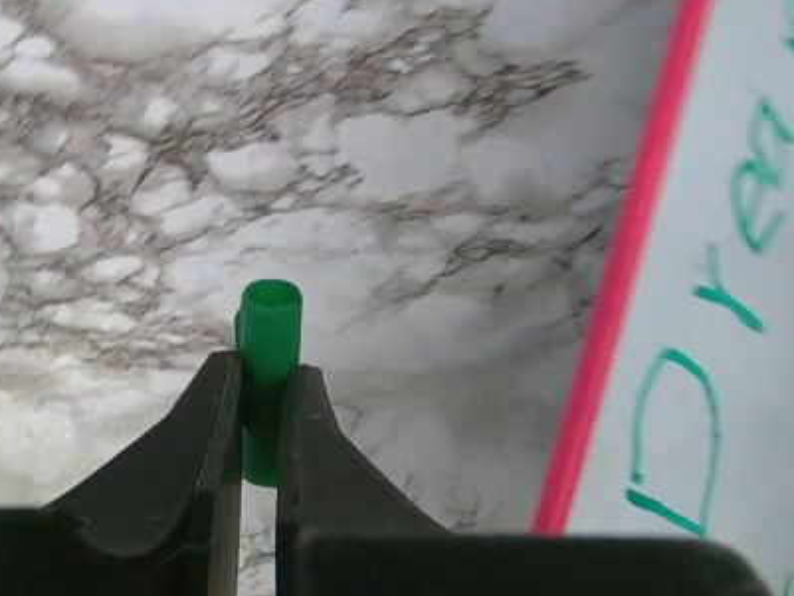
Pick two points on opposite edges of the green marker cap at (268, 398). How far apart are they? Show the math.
Actual size: about 4.0 cm
Edge pixels: (268, 280), (268, 486)
Size in the image = 486 - 280 = 206 px
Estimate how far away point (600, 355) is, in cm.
18.0
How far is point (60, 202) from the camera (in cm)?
33.6
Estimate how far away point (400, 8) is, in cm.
36.1
